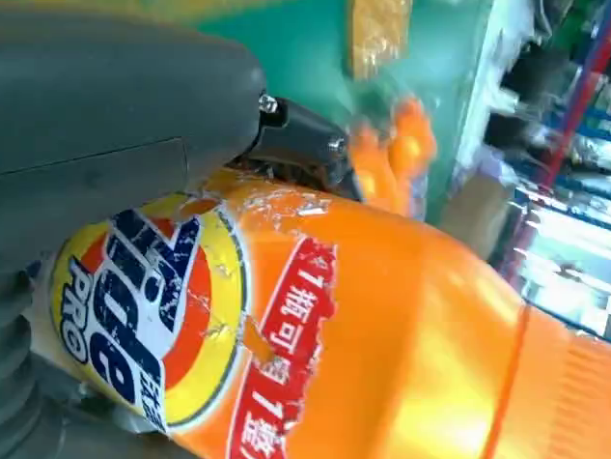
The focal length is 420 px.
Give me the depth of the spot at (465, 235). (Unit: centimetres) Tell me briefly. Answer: It's 97 cm away.
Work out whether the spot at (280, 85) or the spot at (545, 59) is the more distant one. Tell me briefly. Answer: The more distant is the spot at (545, 59).
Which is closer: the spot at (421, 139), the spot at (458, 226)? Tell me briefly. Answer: The spot at (421, 139) is in front.
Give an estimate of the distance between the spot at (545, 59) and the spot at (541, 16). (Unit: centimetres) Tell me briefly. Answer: My estimate is 9 cm.
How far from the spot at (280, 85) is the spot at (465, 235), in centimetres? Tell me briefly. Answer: I get 72 cm.
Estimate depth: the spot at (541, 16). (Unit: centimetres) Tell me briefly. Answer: Maybe 94 cm.
